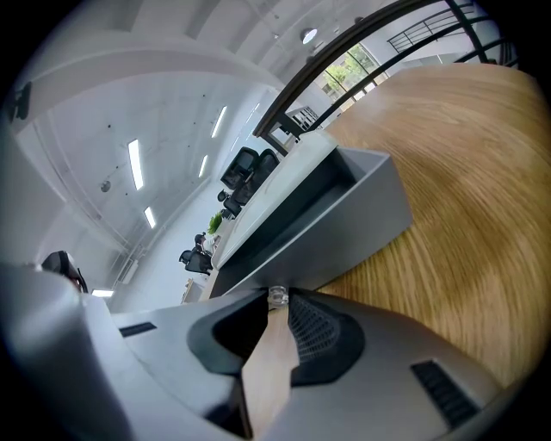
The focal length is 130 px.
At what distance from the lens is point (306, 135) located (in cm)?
16.9

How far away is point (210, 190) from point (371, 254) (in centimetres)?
653.7

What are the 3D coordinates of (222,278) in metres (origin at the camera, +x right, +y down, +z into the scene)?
(-0.087, 0.088, 0.187)

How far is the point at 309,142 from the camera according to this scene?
143 mm

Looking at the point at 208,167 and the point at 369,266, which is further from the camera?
the point at 208,167

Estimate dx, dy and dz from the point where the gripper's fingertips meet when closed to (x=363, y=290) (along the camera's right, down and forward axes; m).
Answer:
(0.076, 0.001, -0.021)

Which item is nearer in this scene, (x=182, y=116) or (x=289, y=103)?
(x=289, y=103)

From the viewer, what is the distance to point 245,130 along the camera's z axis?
4.534m

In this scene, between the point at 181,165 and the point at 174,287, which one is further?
the point at 181,165

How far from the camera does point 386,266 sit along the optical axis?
0.081 metres

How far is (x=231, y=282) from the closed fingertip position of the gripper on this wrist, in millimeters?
106

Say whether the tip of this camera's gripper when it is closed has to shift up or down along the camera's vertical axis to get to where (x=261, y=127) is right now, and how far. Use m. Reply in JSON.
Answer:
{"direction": "up", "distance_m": 0.602}

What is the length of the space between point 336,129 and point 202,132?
19.502 ft

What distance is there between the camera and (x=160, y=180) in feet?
11.738

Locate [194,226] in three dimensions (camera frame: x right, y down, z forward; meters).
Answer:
(-3.341, 0.133, 4.669)

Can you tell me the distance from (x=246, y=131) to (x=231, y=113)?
94.5 cm

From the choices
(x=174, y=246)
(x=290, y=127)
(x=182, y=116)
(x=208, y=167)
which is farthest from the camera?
(x=208, y=167)

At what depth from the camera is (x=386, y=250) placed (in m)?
0.086

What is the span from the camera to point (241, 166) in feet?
2.776

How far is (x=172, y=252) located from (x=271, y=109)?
5341mm

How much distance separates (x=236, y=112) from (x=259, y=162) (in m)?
5.064

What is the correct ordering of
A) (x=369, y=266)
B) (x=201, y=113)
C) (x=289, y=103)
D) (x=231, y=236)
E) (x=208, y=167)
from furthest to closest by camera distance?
(x=208, y=167) > (x=201, y=113) > (x=289, y=103) > (x=231, y=236) > (x=369, y=266)

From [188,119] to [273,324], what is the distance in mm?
5251

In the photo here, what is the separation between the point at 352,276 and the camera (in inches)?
3.95

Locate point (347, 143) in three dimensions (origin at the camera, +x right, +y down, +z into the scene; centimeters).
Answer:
(14.8, -17.0, 23.3)

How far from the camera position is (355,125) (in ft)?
0.799

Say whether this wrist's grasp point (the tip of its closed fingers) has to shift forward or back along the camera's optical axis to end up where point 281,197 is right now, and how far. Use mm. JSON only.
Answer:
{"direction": "forward", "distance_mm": 29}
